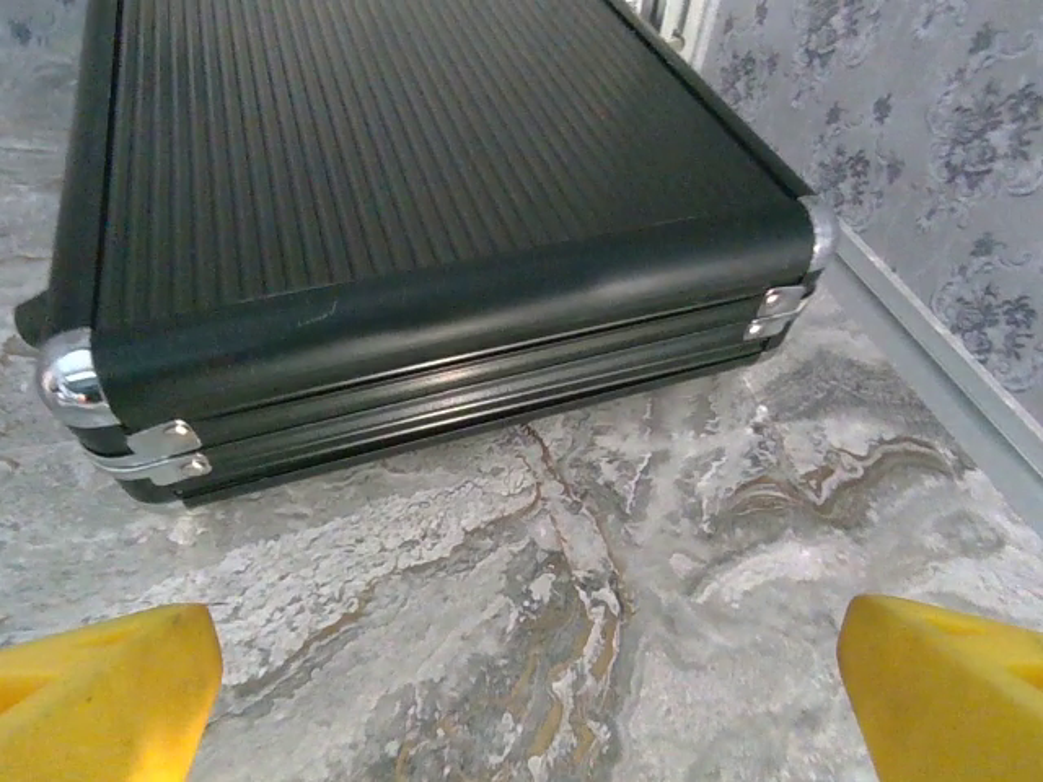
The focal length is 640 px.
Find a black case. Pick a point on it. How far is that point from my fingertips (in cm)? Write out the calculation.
Where the fingertips would meet: pixel (530, 632), depth ≈ 9.3 cm
Black case: pixel (364, 228), depth ≈ 15.9 cm
Forward = object depth − fingertip depth = 15.9 − 9.3 = 6.6 cm
Right of the fingertips ≈ -4.1 cm
Down from the fingertips ≈ -7.6 cm
Straight-line distance = √(forward² + right² + down²) = √(6.6² + (-4.1)² + (-7.6)²) = 10.9 cm
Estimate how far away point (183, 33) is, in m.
0.215
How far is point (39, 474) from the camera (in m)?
0.185
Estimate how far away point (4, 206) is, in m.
0.255
